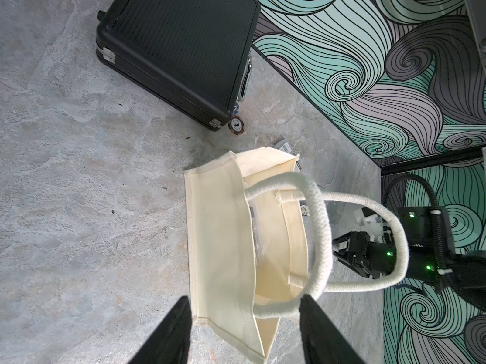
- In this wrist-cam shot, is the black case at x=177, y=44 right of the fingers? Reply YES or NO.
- NO
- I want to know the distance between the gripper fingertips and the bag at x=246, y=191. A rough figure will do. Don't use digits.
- fifteen centimetres
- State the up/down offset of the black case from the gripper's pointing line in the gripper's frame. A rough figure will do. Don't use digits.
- up: thirteen centimetres
